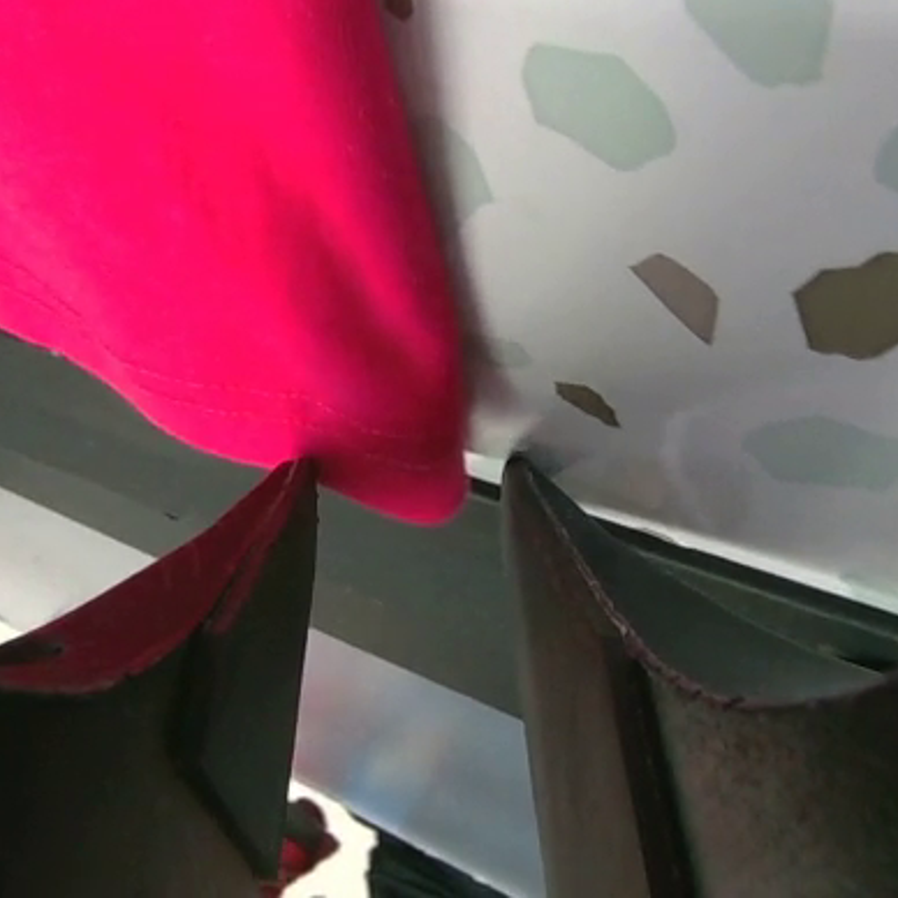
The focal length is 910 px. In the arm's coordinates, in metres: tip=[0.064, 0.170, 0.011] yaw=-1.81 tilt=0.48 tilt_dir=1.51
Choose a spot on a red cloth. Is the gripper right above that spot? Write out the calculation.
Red cloth: pixel (31, 59)
Spot straight below the gripper: (408, 466)
Gap right in the image ≈ -0.050 m
Gap up in the image ≈ 0.064 m
Image right, in the arm's axes = (cos(yaw), sin(yaw)) = (cos(-1.81), sin(-1.81)) = (-0.237, -0.972)
Image up, in the arm's axes = (-sin(yaw), cos(yaw)) = (0.972, -0.237)
Move = gap right * image right + gap up * image up = -0.050 * (-0.237, -0.972) + 0.064 * (0.972, -0.237) = (0.074, 0.033) m
Goal = tip + move = (0.064, 0.170) + (0.074, 0.033) = (0.138, 0.203) m
Length of the move = sqrt(0.074^2 + 0.033^2) = 0.081 m
Lined up (within 0.02 m)? 0.081 >= 0.02, so no
